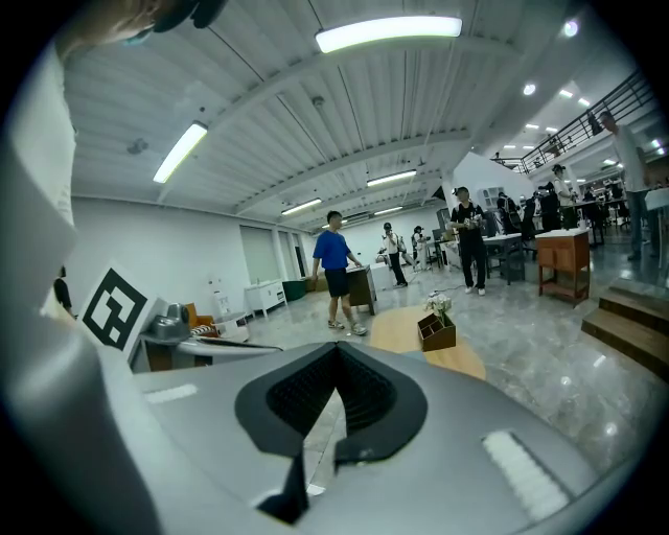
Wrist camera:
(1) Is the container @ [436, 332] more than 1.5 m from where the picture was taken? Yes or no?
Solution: No
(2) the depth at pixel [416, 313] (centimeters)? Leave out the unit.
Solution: 107.0
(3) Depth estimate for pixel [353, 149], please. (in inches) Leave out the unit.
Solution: 95.0
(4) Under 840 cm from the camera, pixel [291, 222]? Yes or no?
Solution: Yes
